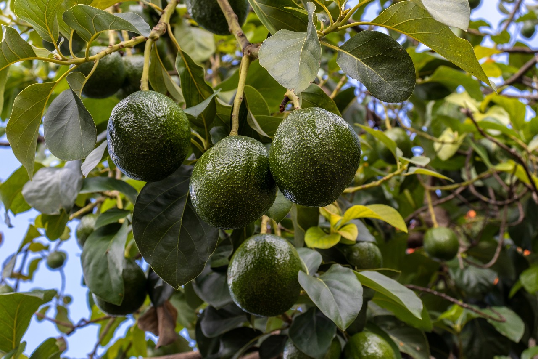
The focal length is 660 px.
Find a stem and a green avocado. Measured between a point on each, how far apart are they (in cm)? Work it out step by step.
Stem: pixel (239, 94), depth: about 62.7 cm
Green avocado: pixel (314, 157), depth: about 56.1 cm
Difference in the image plane: about 9.1 cm
Depth difference = 62.7 - 56.1 = 6.6 cm
Straight-line distance = sqrt(difference in the image plane^2 + depth difference^2) = sqrt(9.1^2 + 6.6^2) = 11.2 cm
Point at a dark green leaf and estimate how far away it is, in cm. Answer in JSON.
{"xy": [172, 230], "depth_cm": 66.6}
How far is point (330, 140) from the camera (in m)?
0.566
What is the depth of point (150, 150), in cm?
60.3
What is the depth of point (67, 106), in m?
0.629
